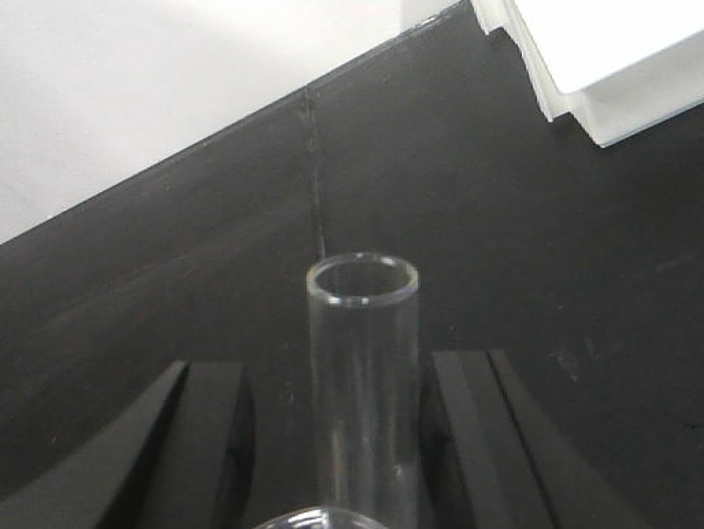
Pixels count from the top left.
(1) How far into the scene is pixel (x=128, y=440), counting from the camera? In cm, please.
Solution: 8.3 cm
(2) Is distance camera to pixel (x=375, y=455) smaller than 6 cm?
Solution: no
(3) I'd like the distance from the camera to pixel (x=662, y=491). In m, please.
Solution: 0.231 m
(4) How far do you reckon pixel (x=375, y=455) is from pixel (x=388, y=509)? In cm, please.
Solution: 1.2 cm
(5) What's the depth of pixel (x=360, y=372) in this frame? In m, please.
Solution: 0.109 m
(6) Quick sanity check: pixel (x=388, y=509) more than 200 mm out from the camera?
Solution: no
